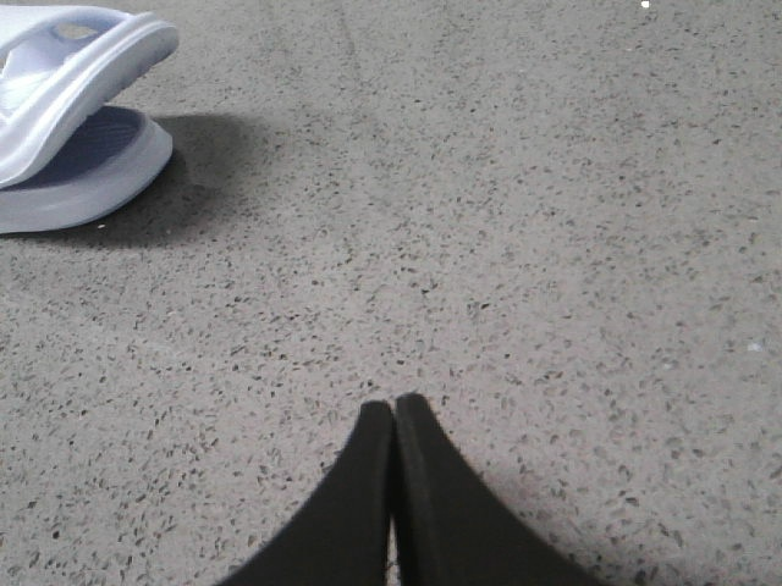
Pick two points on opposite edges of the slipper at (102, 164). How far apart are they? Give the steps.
Actual size: about 8.1 cm
Edges: (20, 231), (155, 122)
Size in the image = sqrt((155 - 20)^2 + (231 - 122)^2) = 174 px
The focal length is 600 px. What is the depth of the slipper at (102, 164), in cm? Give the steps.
Depth = focal length * actual size / size in the image = 600 * 8.1 / 174 = 27.9 cm
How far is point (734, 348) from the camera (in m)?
0.17
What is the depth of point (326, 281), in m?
0.23
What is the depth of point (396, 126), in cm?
28.9
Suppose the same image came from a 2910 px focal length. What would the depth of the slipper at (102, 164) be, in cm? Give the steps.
Depth = focal length * actual size / size in the image = 2910 * 8.1 / 174 = 135.5 cm
